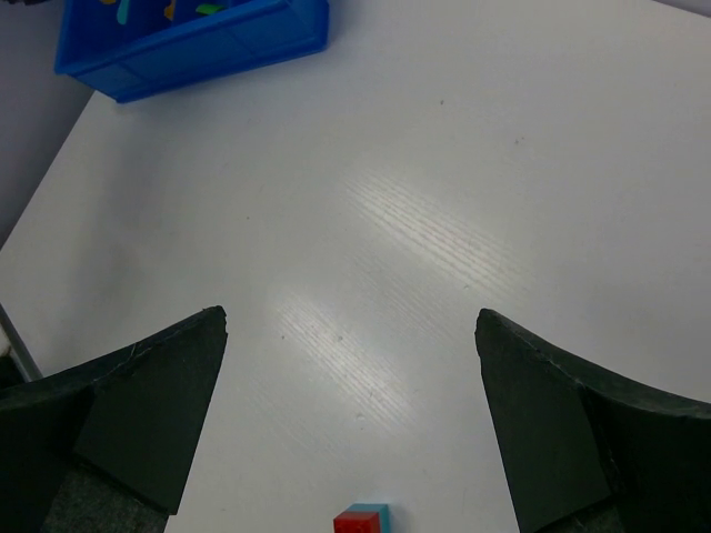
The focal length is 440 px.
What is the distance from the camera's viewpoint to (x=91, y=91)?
0.67 metres

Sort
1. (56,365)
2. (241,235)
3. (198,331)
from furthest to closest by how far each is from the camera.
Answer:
1. (56,365)
2. (241,235)
3. (198,331)

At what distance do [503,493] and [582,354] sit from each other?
0.12 metres

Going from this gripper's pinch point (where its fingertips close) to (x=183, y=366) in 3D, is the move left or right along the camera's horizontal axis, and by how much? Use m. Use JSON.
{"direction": "left", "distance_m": 0.043}

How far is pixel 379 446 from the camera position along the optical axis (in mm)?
370

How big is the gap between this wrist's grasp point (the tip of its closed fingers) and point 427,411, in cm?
24.0

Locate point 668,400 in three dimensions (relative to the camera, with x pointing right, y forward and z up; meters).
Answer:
(0.053, 0.076, -0.024)

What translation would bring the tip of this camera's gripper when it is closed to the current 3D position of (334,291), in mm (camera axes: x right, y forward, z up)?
(-22, 264, -7)

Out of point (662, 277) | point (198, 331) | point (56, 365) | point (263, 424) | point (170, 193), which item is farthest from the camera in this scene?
point (56, 365)

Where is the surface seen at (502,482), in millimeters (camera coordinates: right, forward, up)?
(104, 326, -165)

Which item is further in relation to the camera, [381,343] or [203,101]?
[203,101]

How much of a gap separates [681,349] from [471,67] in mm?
284

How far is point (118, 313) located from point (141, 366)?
0.51 meters

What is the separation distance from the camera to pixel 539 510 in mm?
95

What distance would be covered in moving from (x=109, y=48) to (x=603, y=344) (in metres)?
0.68

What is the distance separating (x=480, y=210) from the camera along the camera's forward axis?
369 millimetres

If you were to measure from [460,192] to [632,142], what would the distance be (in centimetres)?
13.5

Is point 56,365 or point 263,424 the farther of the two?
point 56,365

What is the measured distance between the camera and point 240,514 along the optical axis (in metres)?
0.41

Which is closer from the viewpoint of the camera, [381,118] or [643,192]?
[643,192]

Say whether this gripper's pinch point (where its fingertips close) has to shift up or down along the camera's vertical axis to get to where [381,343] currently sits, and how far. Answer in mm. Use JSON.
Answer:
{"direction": "down", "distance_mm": 52}

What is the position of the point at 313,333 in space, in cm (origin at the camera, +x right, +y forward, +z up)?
(-4.8, 41.5, -6.6)

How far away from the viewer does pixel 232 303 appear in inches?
18.17

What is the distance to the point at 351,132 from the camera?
0.44 m

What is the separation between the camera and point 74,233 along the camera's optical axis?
0.60m

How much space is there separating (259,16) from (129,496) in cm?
44.1

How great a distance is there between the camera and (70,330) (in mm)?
566
